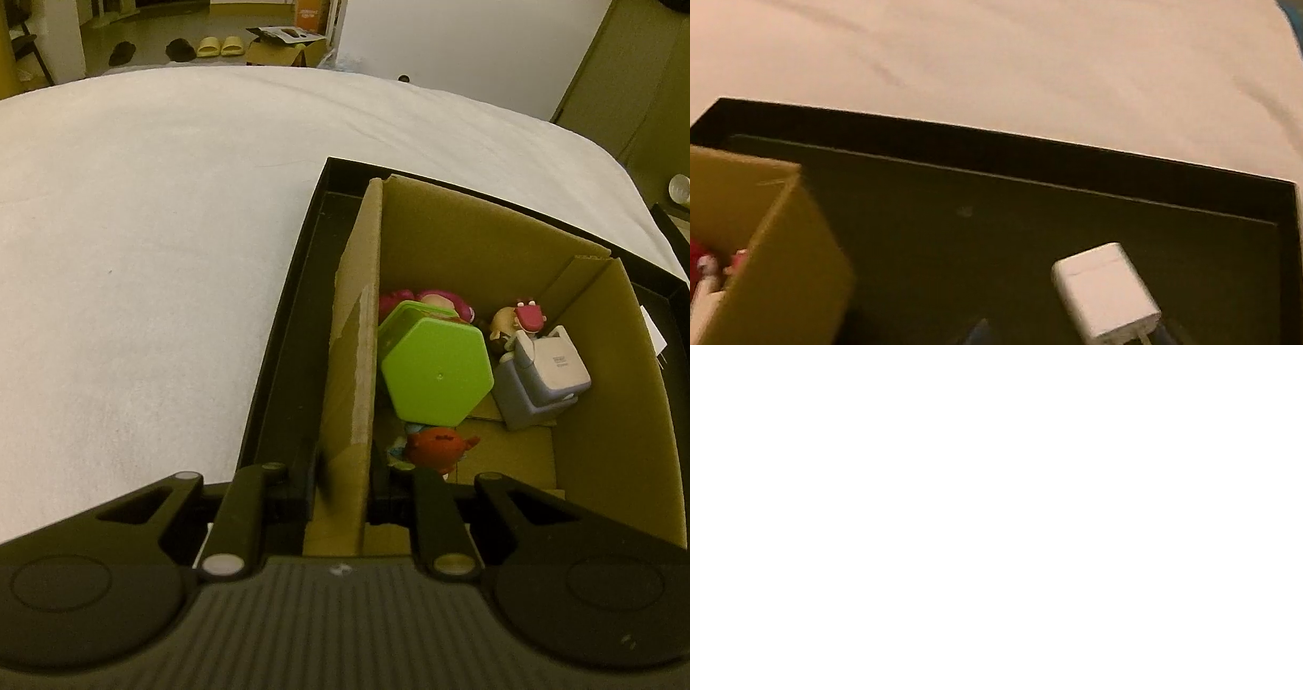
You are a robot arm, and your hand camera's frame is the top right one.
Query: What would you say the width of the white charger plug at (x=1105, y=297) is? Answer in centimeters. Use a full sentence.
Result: Width-wise, the white charger plug at (x=1105, y=297) comes in at 4.0 centimetres.
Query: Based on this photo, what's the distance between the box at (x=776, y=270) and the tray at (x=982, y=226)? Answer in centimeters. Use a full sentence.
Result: The Euclidean distance from the box at (x=776, y=270) to the tray at (x=982, y=226) measures 14.4 centimetres.
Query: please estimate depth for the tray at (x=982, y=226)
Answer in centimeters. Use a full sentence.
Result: The camera is separated from the tray at (x=982, y=226) by 32.2 centimetres.
